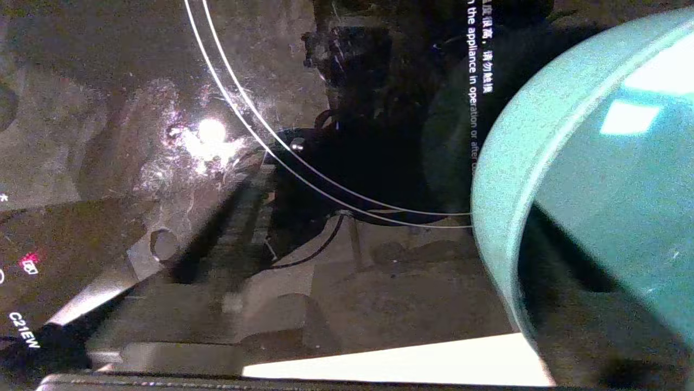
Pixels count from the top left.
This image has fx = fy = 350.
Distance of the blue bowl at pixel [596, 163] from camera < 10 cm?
No.

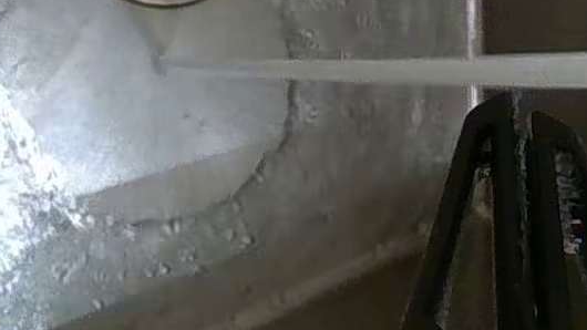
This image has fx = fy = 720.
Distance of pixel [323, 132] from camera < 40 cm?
No.

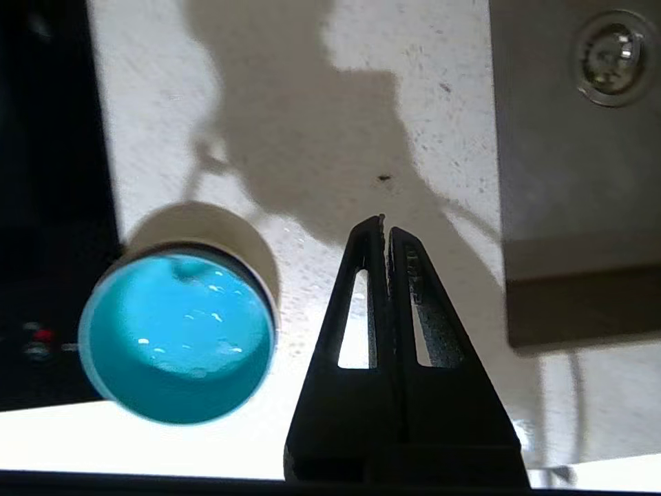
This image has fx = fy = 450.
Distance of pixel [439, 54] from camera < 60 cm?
Yes.

